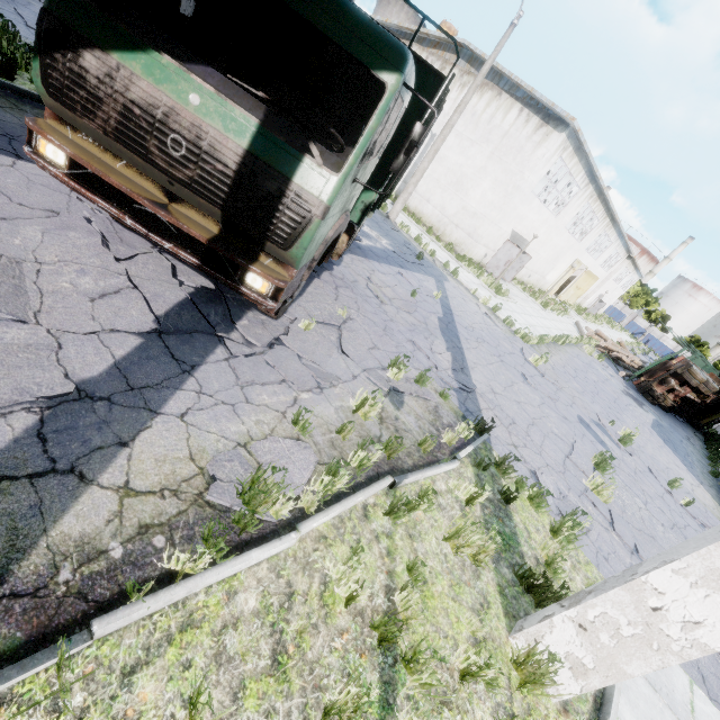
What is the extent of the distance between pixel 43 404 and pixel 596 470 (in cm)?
1007

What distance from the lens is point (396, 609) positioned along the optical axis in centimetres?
307

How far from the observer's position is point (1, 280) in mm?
3502

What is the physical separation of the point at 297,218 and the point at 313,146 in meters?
0.64

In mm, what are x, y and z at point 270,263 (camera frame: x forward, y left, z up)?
(3939, 979, 1053)

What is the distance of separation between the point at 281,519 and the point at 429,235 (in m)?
20.0

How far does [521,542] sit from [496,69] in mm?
24064

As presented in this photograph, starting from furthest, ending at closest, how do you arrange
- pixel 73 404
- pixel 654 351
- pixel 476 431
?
pixel 654 351 → pixel 476 431 → pixel 73 404

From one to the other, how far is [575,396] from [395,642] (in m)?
12.2

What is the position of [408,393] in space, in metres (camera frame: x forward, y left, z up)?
(6.28, -0.85, -0.58)

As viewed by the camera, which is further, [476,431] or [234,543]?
[476,431]

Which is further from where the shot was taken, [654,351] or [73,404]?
[654,351]

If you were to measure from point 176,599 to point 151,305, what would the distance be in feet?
10.8

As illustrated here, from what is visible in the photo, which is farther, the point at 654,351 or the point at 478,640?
the point at 654,351

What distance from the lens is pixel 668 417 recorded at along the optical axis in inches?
811

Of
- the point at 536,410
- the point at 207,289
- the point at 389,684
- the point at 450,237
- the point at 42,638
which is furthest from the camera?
the point at 450,237

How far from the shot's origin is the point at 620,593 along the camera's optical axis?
311 cm

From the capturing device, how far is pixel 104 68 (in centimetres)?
314

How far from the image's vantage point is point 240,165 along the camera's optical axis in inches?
131

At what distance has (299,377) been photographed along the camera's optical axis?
4953mm

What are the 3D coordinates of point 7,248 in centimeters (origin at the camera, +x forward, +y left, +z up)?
(390, 382, 121)

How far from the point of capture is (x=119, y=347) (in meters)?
3.76

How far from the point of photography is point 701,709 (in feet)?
14.9
